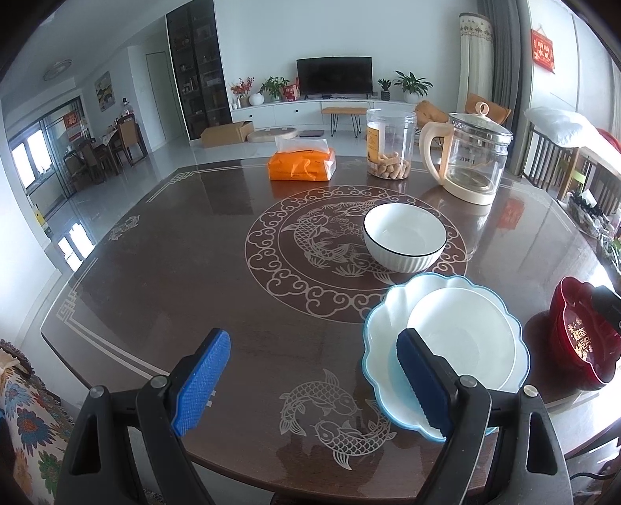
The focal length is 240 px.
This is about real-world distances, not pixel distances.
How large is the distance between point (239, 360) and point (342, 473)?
160mm

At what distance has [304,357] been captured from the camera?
24.0 centimetres

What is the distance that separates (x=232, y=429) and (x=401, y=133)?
0.576 m

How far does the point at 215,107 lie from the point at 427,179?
3.185 metres

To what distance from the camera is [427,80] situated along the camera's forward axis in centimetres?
203.2

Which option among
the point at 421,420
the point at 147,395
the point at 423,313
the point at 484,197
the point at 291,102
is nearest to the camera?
the point at 147,395

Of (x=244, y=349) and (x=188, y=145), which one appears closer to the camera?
(x=244, y=349)

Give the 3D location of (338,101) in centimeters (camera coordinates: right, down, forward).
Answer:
(31.6, -171.9, 237.5)

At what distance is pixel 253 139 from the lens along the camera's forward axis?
8.449 feet

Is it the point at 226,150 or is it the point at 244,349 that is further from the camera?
the point at 226,150

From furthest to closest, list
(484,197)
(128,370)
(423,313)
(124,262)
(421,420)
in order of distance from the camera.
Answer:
(484,197)
(124,262)
(128,370)
(423,313)
(421,420)

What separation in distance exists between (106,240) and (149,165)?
3.264m

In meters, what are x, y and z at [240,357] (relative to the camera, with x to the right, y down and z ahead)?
(-0.078, 0.114, 0.243)

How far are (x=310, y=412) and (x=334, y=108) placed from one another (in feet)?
9.167

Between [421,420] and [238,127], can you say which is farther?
[238,127]

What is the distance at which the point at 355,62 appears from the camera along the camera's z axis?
2.100 metres

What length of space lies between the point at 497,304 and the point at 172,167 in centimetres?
317.8

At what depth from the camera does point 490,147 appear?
13.91 inches

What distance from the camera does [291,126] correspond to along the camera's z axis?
2.667m

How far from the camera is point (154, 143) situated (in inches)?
134.93

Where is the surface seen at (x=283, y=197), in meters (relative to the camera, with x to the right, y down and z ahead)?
(-0.055, -0.113, 0.490)

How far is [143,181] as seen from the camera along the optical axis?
2.381 m

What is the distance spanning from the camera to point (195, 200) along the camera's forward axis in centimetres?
53.6
